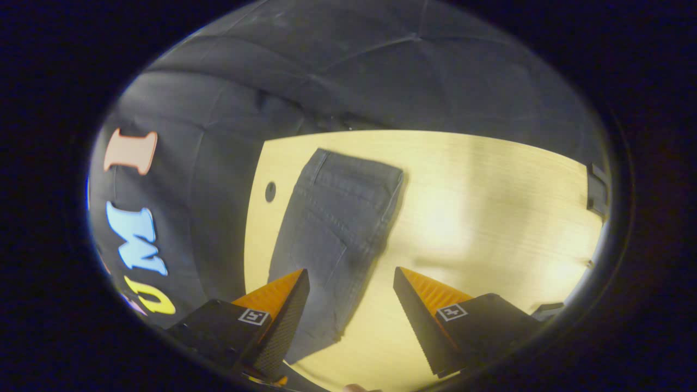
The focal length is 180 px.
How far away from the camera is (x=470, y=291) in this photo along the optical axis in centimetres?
10.3

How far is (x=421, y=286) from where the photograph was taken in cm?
9.3

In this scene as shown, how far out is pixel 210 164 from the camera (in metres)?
0.420

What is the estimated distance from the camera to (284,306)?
0.244 ft

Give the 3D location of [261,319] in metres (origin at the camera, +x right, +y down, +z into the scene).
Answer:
(-0.039, 0.060, 0.052)

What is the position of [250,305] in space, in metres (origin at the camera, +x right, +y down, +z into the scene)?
(-0.055, 0.066, 0.068)

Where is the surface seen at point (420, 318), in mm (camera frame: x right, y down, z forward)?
(39, 73, 68)

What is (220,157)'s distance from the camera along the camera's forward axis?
17.34 inches

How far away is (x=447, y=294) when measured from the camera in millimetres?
76

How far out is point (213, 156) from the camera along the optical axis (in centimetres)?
42.3

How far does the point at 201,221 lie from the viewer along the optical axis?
16.49 inches

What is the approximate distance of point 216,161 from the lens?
435mm
